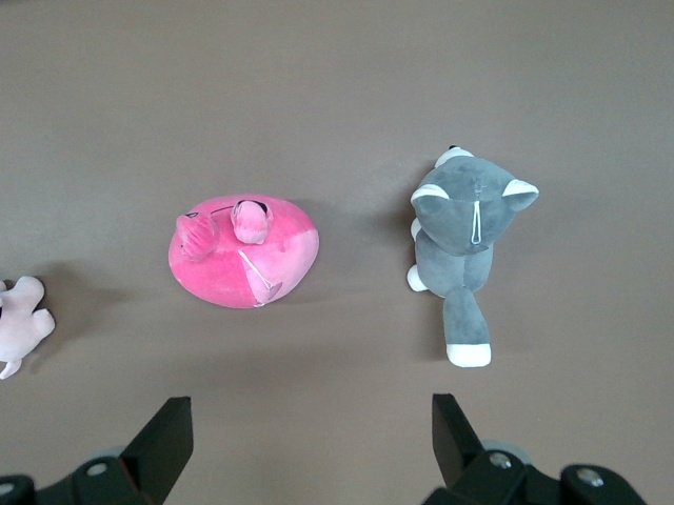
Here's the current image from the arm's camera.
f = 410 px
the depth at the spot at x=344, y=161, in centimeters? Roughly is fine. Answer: Around 60 cm.
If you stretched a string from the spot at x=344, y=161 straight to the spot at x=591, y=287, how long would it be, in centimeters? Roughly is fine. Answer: Around 41 cm.
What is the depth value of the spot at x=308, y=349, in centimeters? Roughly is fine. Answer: Around 61 cm.
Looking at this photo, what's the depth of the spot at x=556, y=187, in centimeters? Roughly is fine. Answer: Around 59 cm.
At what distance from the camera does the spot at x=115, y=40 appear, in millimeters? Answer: Around 596 mm.
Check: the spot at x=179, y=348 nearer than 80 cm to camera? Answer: Yes.
